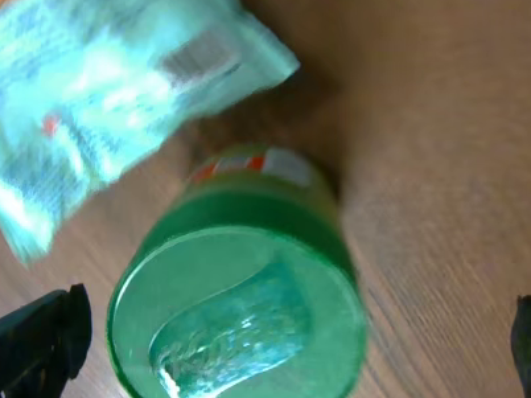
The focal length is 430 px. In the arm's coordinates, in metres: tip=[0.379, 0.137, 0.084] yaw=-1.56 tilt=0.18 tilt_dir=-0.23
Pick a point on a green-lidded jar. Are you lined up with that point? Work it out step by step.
Green-lidded jar: at (235, 302)
Spot straight below the gripper: (288, 299)
Gap right in the picture ≈ -0.013 m
Gap up in the picture ≈ -0.001 m
Picture right, in the arm's axes = (cos(yaw), sin(yaw)) = (cos(-1.56), sin(-1.56)) = (0.011, -1.000)
Picture up, in the arm's axes = (-sin(yaw), cos(yaw)) = (1.000, 0.011)
Move = gap right · picture right + gap up · picture up = -0.013 · (0.011, -1.000) + (-0.001) · (1.000, 0.011) = (-0.001, 0.013) m
Target = tip + move = (0.379, 0.137) + (-0.001, 0.013) = (0.378, 0.150) m
Length of the move = √((-0.001)² + 0.013²) = 0.013 m
Lined up (within 0.02 m)? 0.013 < 0.02, so yes
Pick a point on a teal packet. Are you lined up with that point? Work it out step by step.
Teal packet: at (70, 82)
Spot straight below the gripper: (288, 299)
Gap right in the picture ≈ -0.068 m
Gap up in the picture ≈ 0.047 m
Picture right, in the arm's axes = (cos(yaw), sin(yaw)) = (cos(-1.56), sin(-1.56)) = (0.011, -1.000)
Picture up, in the arm's axes = (-sin(yaw), cos(yaw)) = (1.000, 0.011)
Move = gap right · picture right + gap up · picture up = -0.068 · (0.011, -1.000) + 0.047 · (1.000, 0.011) = (0.046, 0.069) m
Target = tip + move = (0.379, 0.137) + (0.046, 0.069) = (0.425, 0.206) m
Length of the move = √(0.046² + 0.069²) = 0.083 m
Lined up (within 0.02 m)? 0.083 ≥ 0.02, so no
